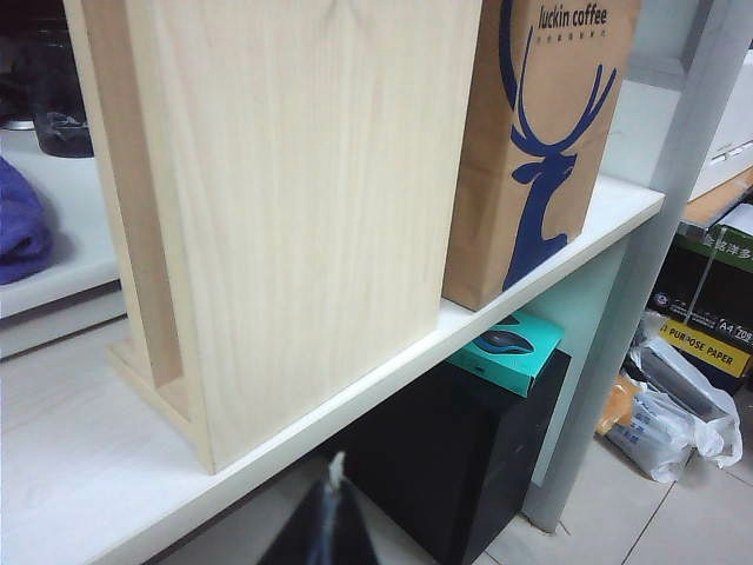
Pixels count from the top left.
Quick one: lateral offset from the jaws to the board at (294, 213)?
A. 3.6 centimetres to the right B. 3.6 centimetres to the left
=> B
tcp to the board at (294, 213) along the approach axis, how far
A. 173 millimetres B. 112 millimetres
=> A
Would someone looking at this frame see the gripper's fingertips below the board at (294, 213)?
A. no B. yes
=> B
